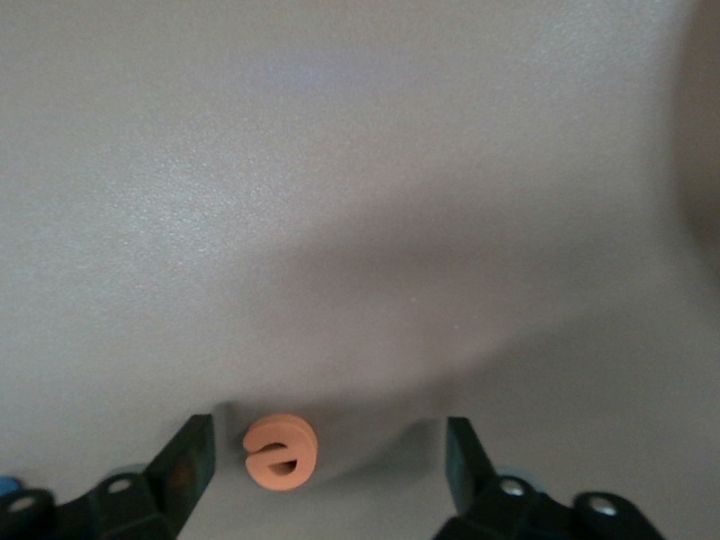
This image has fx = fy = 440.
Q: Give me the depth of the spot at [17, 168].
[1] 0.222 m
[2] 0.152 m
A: 2
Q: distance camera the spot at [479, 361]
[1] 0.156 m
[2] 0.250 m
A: 1
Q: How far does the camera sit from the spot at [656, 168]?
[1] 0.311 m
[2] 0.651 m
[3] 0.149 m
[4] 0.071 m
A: 3
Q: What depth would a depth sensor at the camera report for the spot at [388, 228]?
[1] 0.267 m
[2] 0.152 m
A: 2
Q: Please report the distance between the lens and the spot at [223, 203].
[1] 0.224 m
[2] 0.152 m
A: 2
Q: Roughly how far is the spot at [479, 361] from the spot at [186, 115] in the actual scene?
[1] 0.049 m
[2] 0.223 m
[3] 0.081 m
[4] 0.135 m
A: 4
